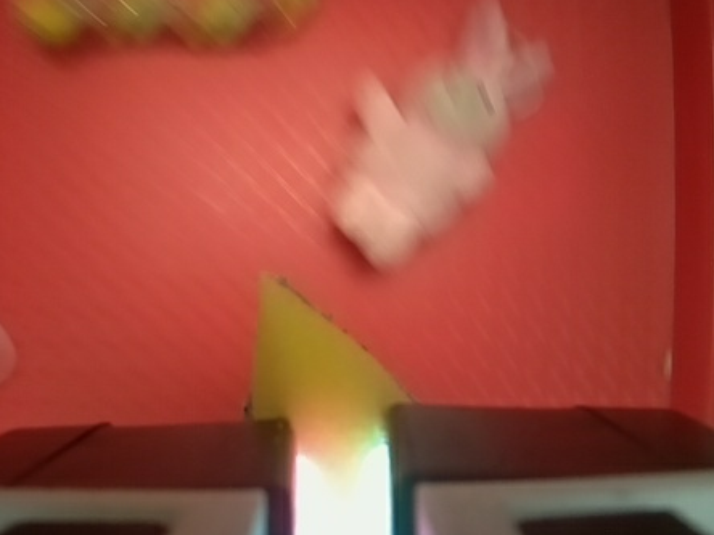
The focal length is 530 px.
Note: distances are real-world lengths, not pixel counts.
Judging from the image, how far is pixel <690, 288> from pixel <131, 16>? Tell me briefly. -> 241 mm
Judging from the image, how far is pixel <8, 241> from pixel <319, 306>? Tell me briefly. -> 116 mm
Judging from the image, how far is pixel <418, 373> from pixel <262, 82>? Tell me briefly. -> 126 mm
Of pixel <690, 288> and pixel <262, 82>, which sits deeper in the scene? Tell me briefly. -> pixel <690, 288>
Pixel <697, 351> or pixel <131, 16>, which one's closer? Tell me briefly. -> pixel <131, 16>
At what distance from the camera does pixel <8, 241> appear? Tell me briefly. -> It's 180 mm away.
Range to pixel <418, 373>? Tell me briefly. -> About 210 mm from the camera.
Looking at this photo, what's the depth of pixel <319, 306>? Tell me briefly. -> Pixel <319, 306> sits about 201 mm away.
